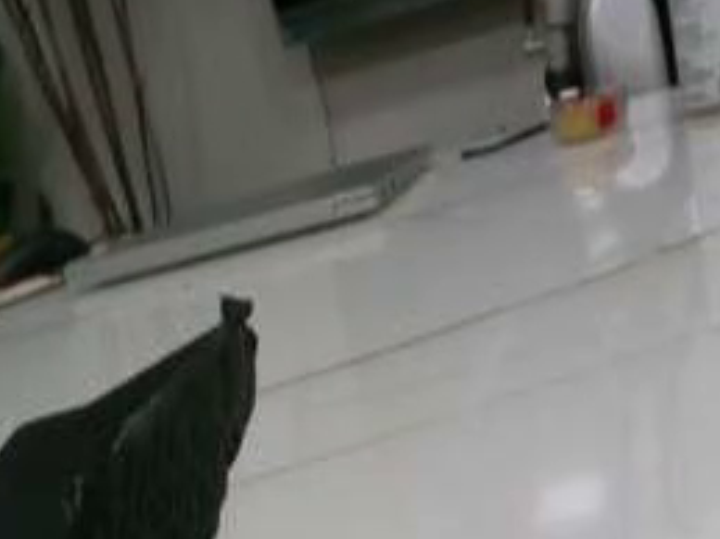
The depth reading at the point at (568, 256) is 19in.
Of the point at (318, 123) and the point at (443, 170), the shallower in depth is the point at (443, 170).
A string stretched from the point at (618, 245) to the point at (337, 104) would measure 90in.
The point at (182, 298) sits 27in from the camera.
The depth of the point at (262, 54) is 109in.
